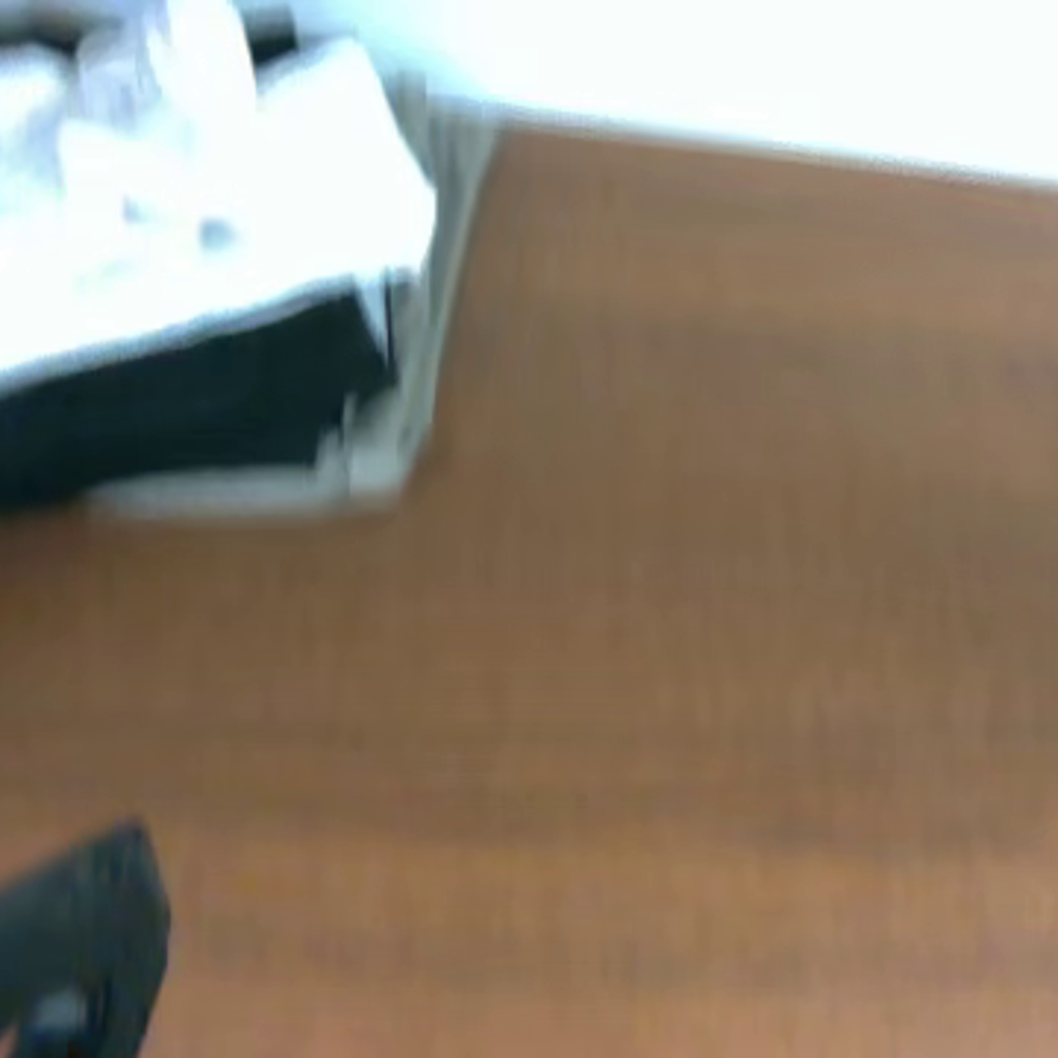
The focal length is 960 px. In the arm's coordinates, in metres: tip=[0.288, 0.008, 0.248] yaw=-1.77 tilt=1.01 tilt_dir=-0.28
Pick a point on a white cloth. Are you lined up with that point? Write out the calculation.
White cloth: at (171, 201)
Spot straight below the gripper: (528, 1038)
Gap right in the picture ≈ -0.148 m
Gap up in the picture ≈ 0.256 m
Picture right, in the arm's axes = (cos(yaw), sin(yaw)) = (cos(-1.77), sin(-1.77)) = (-0.198, -0.980)
Picture up, in the arm's axes = (-sin(yaw), cos(yaw)) = (0.980, -0.198)
Move = gap right · picture right + gap up · picture up = -0.148 · (-0.198, -0.980) + 0.256 · (0.980, -0.198) = (0.280, 0.094) m
New position = tip + move = (0.288, 0.008) + (0.280, 0.094) = (0.568, 0.102) m
Length of the move = √(0.280² + 0.094²) = 0.295 m
Lined up (within 0.02 m)? 0.295 ≥ 0.02, so no
